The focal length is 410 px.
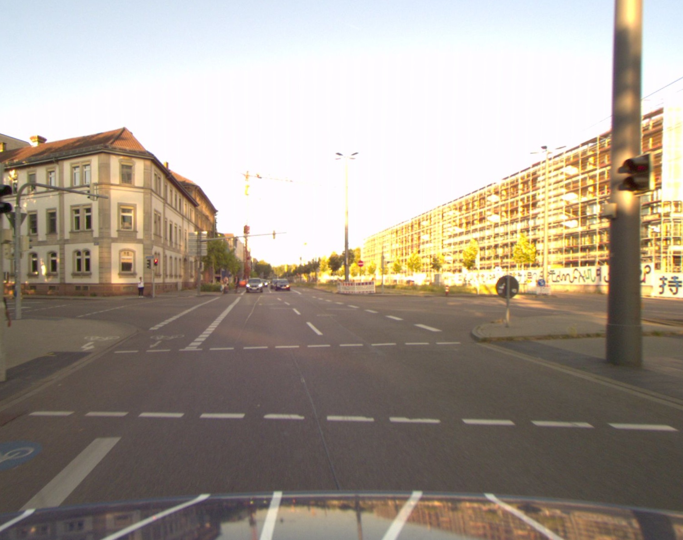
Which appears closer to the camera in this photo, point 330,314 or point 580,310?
point 330,314

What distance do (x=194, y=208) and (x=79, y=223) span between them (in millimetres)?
19172

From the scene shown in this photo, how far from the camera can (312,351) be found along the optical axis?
9137 mm

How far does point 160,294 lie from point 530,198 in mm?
68438

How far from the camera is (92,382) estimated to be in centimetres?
630

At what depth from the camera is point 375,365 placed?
25.5 ft

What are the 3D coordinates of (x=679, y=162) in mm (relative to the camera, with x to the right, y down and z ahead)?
(35532, -11485, 51698)

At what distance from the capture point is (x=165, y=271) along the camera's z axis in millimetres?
38402

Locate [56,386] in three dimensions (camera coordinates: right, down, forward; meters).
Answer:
(-4.78, 1.93, 6.13)

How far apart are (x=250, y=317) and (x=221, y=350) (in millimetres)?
7370

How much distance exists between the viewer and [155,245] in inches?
1385

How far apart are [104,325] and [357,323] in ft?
28.7

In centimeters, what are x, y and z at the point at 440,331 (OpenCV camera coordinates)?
(262, 178, 1226)

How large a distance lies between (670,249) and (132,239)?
189ft

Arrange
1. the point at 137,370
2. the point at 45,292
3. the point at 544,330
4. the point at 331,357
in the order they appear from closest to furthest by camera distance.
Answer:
1. the point at 137,370
2. the point at 331,357
3. the point at 544,330
4. the point at 45,292

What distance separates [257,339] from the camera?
1091cm

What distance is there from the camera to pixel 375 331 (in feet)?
40.3

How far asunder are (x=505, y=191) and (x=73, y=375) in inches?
3460

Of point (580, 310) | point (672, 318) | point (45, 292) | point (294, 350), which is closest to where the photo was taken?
point (294, 350)

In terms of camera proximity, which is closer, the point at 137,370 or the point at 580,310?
the point at 137,370

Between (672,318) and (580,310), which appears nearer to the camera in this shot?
(672,318)

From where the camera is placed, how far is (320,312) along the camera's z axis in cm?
1851

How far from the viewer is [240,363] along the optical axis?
25.8 ft
